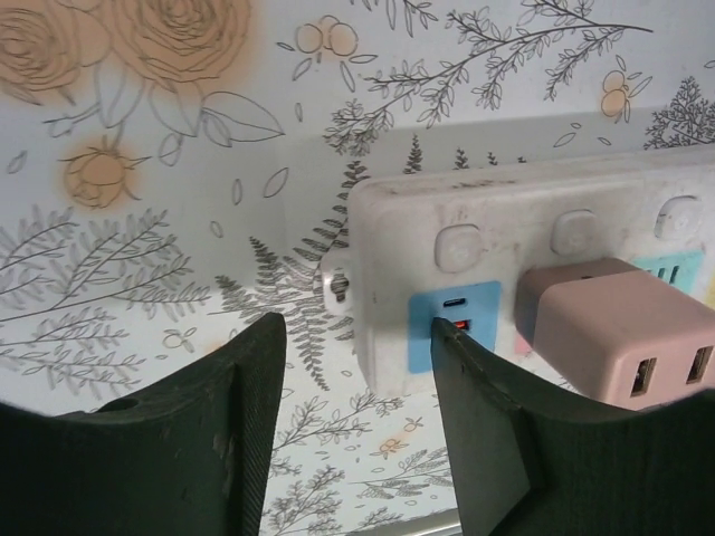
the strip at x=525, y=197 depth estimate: 138 mm
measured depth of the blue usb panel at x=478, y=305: 151 mm
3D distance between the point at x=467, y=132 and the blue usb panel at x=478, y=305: 62 mm
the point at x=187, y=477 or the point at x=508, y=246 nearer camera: The point at x=187, y=477
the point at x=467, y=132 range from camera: 157 mm
